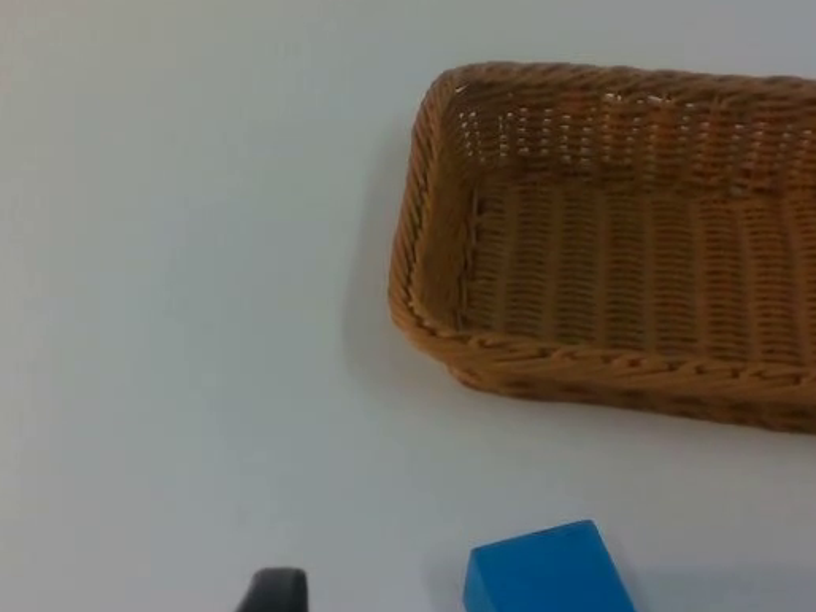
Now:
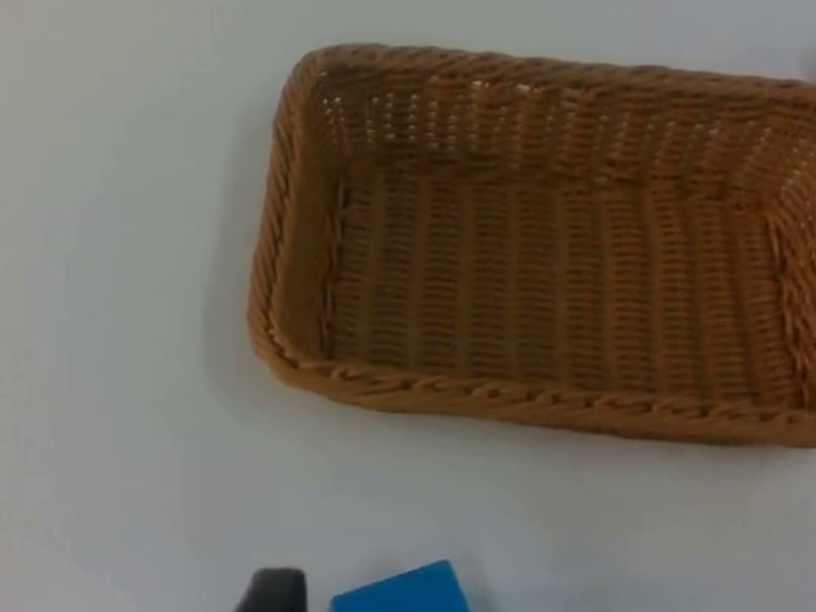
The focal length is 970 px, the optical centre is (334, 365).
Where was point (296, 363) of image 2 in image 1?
[435, 331]
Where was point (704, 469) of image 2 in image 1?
out of view
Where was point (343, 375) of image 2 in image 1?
[482, 343]
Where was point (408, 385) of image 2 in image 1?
[547, 353]
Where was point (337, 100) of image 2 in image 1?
[472, 115]
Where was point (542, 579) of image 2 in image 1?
[688, 563]
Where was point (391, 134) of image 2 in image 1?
[524, 148]
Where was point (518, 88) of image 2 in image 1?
[650, 99]
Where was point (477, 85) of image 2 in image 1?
[609, 97]
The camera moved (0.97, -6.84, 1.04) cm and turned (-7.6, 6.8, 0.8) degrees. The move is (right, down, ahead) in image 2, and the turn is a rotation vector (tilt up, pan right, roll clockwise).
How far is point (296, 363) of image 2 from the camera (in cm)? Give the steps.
Same point in image 1: (435, 331)
Lens distortion: small
With the camera's turn undone = (435, 331) rotated by (7.6, -6.8, -0.8) degrees = (319, 201)
Disparity in y = 201 - 363 = -162 px
Pixels from centre = 201 - 365 = -164 px
Depth = (focal length * move down - pixels from centre * move ahead) / disparity = (970 * (-6.84) - (-164) * 1.04) / (-162) = (-6634.8 - (-170.56)) / (-162) = -6464.24 / (-162) = 39.9 cm
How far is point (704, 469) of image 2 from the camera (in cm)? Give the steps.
Same point in image 1: out of view, so can't triangulate
Depth ~ 46.1 cm
